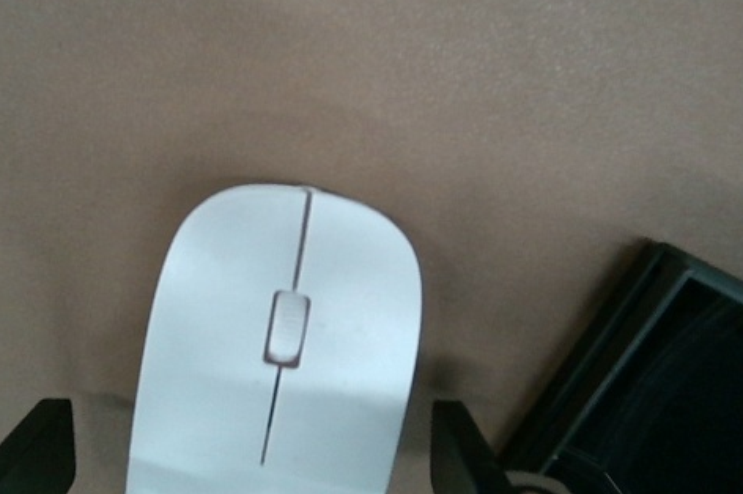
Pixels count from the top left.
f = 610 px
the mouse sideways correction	Right by 8 mm.
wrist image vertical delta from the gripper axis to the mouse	Up by 39 mm.
